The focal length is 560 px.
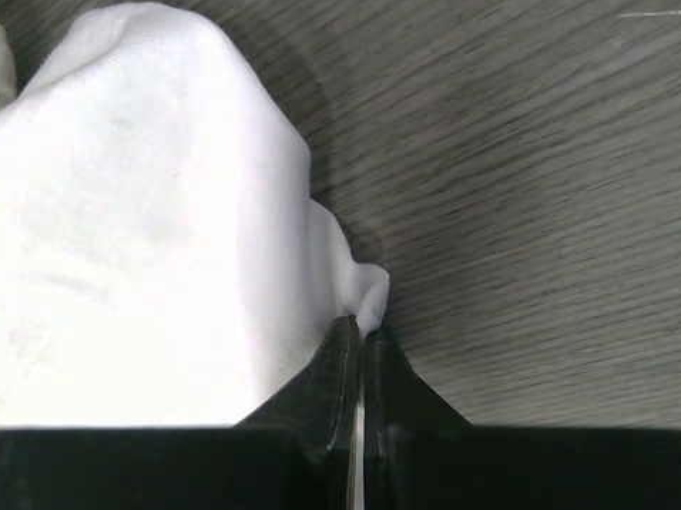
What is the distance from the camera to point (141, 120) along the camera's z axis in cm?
13.8

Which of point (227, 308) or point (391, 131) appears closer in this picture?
point (391, 131)

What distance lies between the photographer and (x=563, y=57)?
11.0cm

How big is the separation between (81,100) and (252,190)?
4.6 cm

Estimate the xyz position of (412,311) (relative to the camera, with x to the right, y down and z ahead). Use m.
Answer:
(0.019, 0.015, 0.144)

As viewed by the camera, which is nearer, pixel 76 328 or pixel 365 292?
pixel 365 292

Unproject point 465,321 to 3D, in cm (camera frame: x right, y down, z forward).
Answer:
(3.2, 1.7, 14.0)

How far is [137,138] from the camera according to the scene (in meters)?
0.14

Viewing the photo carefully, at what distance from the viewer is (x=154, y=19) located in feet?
0.43

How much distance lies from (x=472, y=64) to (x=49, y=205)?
0.11 metres

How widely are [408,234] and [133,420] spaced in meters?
0.10

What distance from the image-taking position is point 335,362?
10.9 centimetres

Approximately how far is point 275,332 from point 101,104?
0.07 metres

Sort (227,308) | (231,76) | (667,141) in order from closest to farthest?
(667,141) < (231,76) < (227,308)

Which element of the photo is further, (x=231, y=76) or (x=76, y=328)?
(x=76, y=328)

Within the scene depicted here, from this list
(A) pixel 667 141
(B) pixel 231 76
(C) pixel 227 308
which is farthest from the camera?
(C) pixel 227 308

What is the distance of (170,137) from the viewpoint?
139 mm

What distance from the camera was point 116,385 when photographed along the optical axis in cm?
16.9

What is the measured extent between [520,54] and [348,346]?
7.1 cm

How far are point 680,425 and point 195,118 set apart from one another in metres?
0.14

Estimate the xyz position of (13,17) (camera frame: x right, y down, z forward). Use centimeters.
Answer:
(-8.7, -6.3, 15.4)

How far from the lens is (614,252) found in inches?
4.74

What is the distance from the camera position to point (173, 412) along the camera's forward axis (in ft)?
0.55
